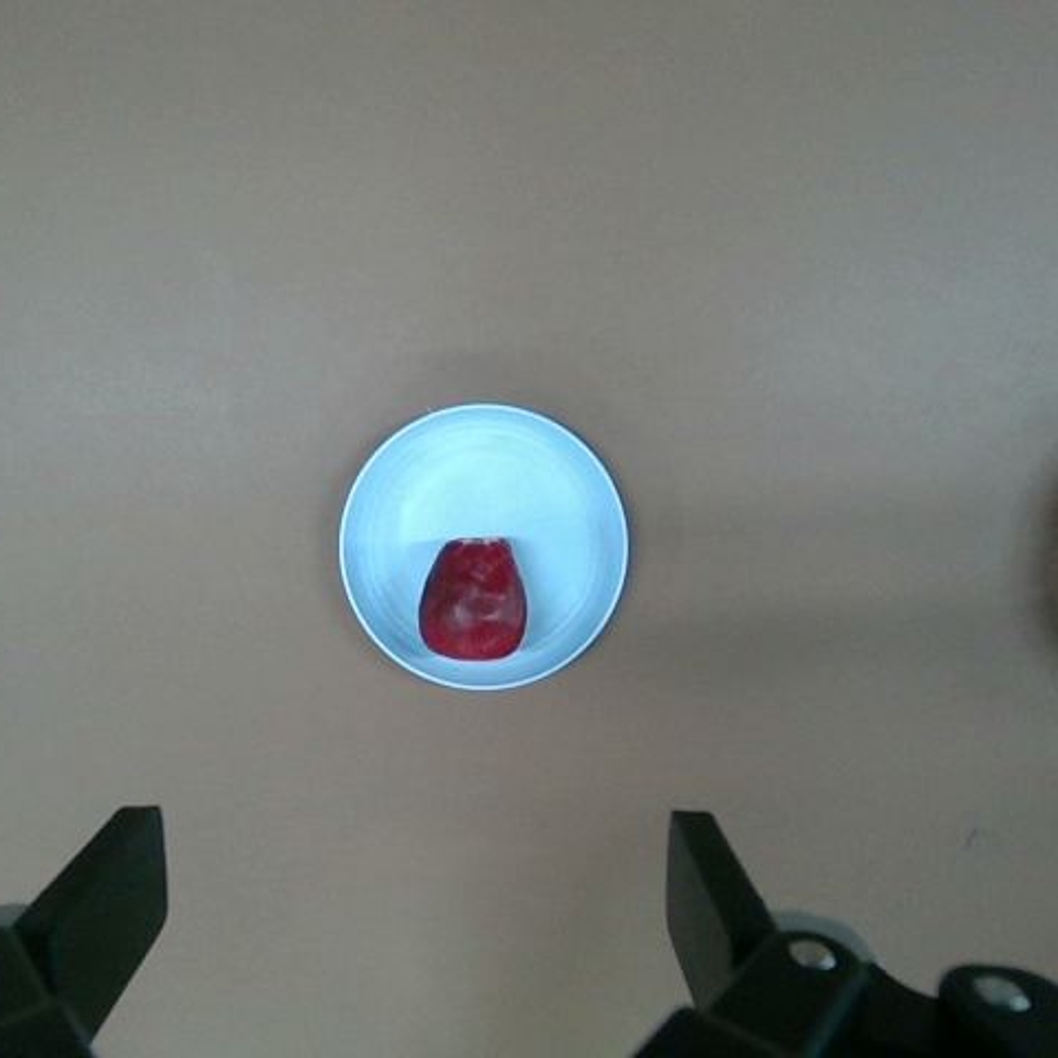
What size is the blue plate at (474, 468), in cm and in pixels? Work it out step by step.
True size ≈ 19.9 cm
Opposite edges: (340, 547), (627, 547)
Size in the image = 627 - 340 = 287 px
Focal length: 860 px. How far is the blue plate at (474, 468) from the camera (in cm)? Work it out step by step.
Distance = focal length * true size / size in the image = 860 * 19.9 / 287 = 59.6 cm
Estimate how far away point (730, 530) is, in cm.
61.4
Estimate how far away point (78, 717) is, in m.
0.632
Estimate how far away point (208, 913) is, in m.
0.650
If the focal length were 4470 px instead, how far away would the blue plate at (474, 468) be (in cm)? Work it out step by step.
Distance = focal length * true size / size in the image = 4470 * 19.9 / 287 = 309.9 cm
